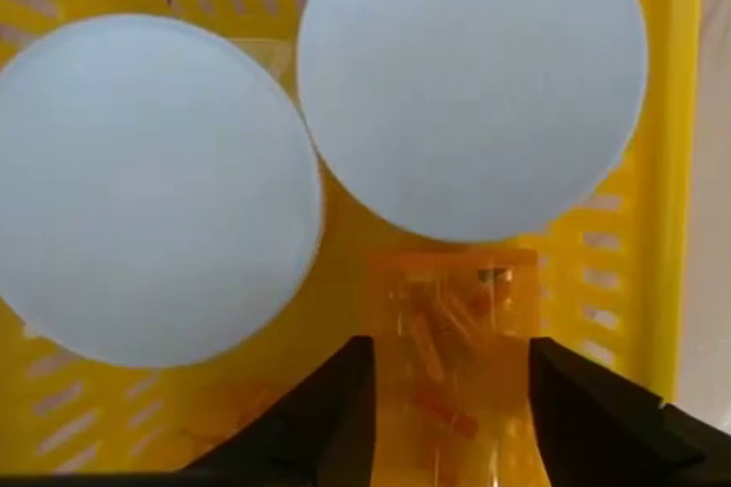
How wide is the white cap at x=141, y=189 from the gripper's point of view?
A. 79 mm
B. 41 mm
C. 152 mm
B
